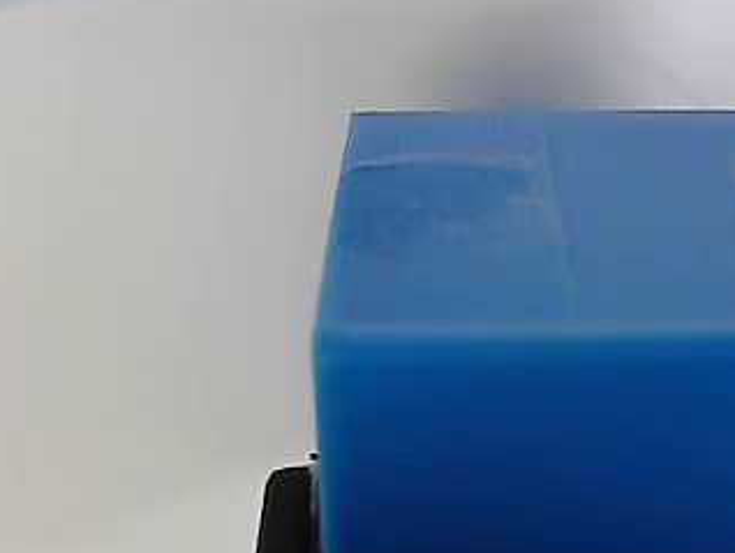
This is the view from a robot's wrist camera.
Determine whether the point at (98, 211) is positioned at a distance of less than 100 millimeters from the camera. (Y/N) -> N
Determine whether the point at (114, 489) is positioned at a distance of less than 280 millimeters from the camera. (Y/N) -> Y
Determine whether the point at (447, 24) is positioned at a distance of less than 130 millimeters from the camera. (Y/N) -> N
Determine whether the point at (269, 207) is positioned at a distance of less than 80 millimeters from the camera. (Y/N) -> N
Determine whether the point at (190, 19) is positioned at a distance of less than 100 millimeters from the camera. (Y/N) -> N
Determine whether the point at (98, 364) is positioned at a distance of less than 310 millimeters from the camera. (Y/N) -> Y
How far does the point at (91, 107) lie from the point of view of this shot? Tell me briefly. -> Somewhere near 198 millimeters.
